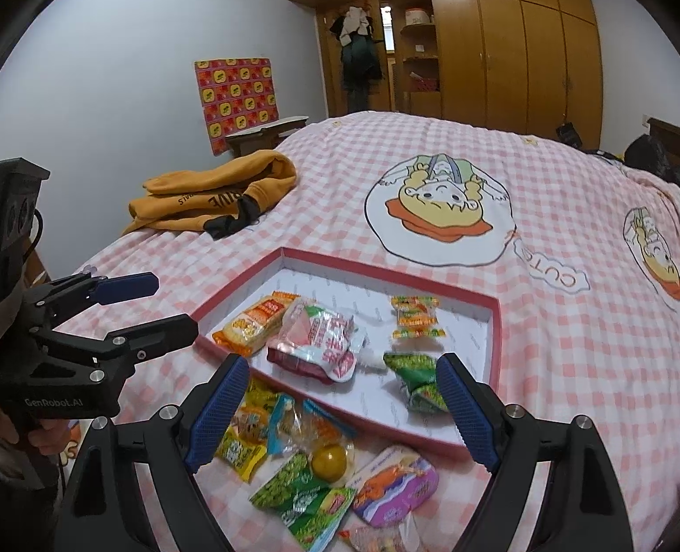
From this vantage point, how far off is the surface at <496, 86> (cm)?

166.5

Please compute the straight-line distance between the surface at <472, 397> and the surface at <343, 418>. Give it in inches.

4.7

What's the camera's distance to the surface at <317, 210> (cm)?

47.6

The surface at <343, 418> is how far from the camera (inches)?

6.8

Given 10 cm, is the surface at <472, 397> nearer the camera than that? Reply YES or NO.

YES

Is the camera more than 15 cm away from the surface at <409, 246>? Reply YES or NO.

YES

